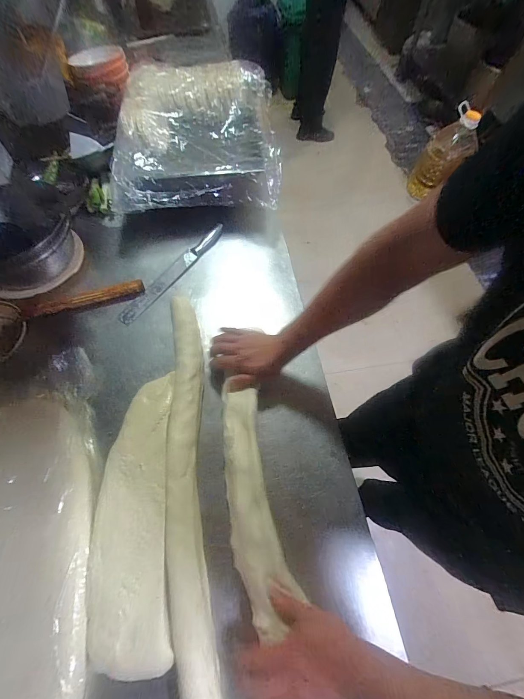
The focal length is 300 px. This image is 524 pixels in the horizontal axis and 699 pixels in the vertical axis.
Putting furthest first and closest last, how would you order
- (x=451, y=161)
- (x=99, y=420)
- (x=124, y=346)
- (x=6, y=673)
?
(x=451, y=161), (x=124, y=346), (x=99, y=420), (x=6, y=673)

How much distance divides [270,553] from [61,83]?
1258 mm

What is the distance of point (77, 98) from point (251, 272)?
75.3 cm

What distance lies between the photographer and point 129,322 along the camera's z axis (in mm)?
691

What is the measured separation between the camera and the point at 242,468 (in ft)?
1.608

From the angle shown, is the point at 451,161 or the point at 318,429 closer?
the point at 318,429

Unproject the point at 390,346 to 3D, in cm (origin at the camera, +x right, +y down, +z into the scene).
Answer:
(62.7, -0.3, 150.9)

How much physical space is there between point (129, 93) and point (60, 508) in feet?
3.425

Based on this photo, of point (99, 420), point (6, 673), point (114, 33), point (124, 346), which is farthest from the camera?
point (114, 33)

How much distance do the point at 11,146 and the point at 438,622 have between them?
2.026 m

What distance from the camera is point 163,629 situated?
417 millimetres

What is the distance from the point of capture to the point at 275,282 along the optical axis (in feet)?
2.482

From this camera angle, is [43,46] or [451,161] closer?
[43,46]

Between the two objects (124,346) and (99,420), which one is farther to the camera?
(124,346)

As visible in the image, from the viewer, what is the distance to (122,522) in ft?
1.529

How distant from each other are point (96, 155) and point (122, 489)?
33.89 inches

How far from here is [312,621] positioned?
1.300ft

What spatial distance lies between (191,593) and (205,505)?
4.87 inches

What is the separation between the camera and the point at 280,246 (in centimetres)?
80.5

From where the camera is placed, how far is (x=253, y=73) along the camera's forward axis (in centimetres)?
93.2

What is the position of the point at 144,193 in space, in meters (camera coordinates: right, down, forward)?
(-0.281, -0.367, 0.719)

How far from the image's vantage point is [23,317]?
2.165 feet

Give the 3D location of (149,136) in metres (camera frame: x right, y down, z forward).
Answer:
(-0.295, -0.551, 0.793)
